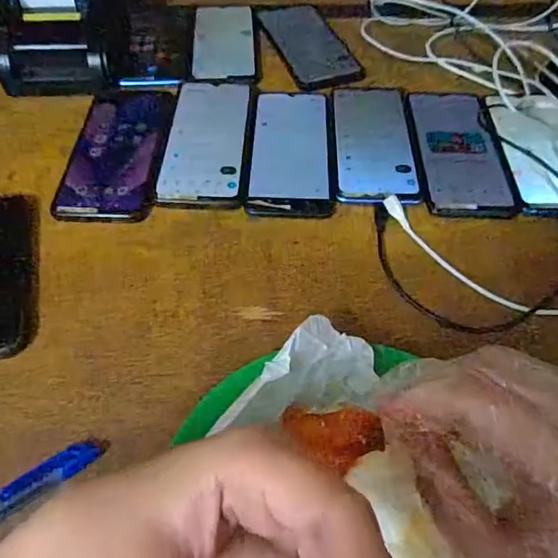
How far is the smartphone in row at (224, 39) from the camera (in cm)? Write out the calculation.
Endpoints: (226, 6), (226, 80)
Actual size: about 8.5 cm
Size in pixels = 80 - 6 = 74 px
Focal length: about 490 px
Depth = focal length * actual size / size in pixels = 490 * 8.5 / 74 = 56.3 cm
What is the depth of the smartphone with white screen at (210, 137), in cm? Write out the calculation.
Endpoints: (212, 83), (195, 205)
Actual size: about 11.5 cm
Size in pixels = sqrt((212 - 195)^2 + (205 - 83)^2) = 123 px
Depth = focal length * actual size / size in pixels = 490 * 11.5 / 123 = 45.8 cm
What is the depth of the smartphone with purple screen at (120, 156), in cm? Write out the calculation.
Endpoints: (127, 91), (98, 221)
Actual size: about 12.2 cm
Size in pixels = sqrt((127 - 98)^2 + (221 - 91)^2) = 133 px
Depth = focal length * actual size / size in pixels = 490 * 12.2 / 133 = 44.9 cm
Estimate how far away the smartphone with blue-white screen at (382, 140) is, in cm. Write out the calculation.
Endpoints: (376, 89), (376, 202)
Actual size: about 10.6 cm
Size in pixels = 202 - 89 = 113 px
Depth = focal length * actual size / size in pixels = 490 * 10.6 / 113 = 46.0 cm
